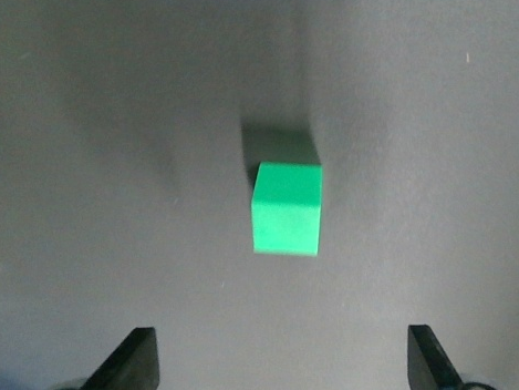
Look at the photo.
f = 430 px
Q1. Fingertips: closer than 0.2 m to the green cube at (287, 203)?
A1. yes

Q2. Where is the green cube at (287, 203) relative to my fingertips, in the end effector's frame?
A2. left 0.002 m, up 0.052 m, forward 0.058 m

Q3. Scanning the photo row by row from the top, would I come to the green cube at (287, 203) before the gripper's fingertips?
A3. yes

